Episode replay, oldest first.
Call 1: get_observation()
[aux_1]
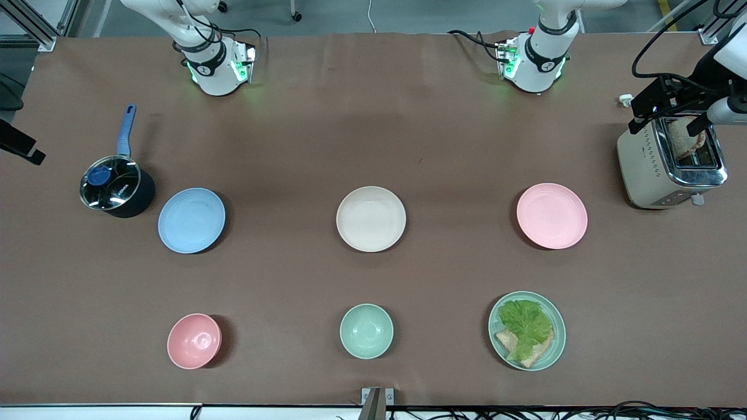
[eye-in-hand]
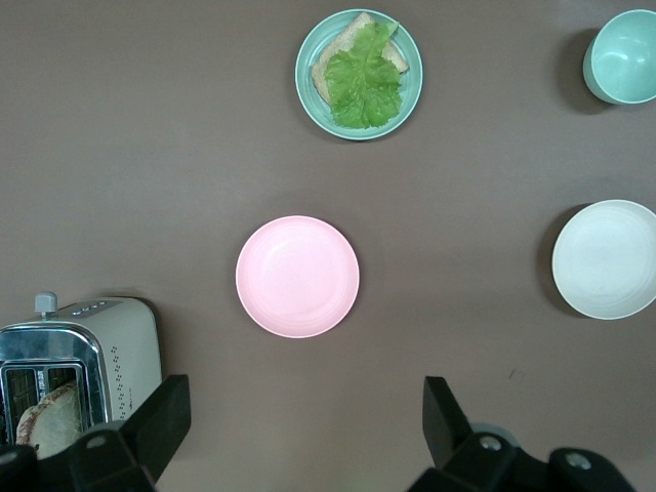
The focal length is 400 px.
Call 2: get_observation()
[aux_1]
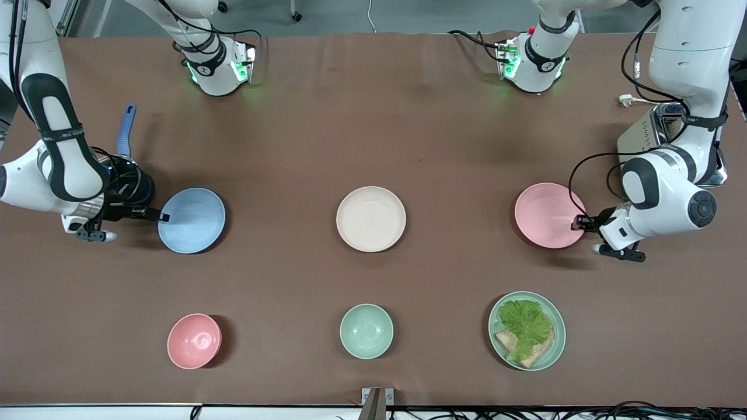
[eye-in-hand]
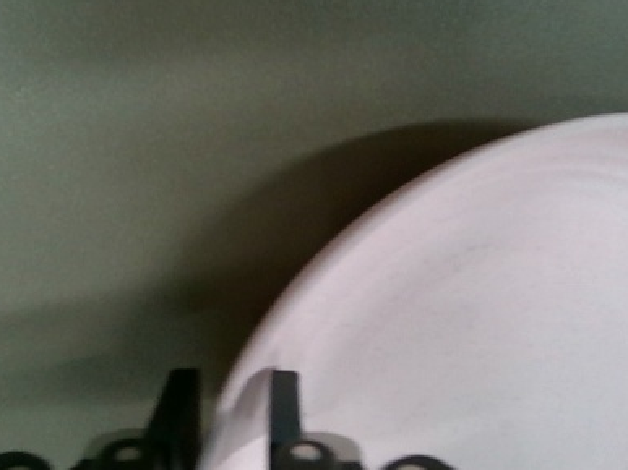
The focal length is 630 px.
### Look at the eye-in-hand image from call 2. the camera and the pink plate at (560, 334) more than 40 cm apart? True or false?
false

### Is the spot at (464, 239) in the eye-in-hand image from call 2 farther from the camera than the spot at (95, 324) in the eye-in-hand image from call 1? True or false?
false

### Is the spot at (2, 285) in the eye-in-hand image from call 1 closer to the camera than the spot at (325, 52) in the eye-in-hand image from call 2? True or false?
false

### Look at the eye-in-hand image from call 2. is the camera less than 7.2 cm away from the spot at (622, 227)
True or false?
false

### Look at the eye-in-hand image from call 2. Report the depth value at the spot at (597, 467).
19.8 cm

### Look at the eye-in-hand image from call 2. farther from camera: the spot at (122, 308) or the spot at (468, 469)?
the spot at (468, 469)

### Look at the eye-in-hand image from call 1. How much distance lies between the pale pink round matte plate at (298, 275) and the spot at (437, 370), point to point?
28.8 cm

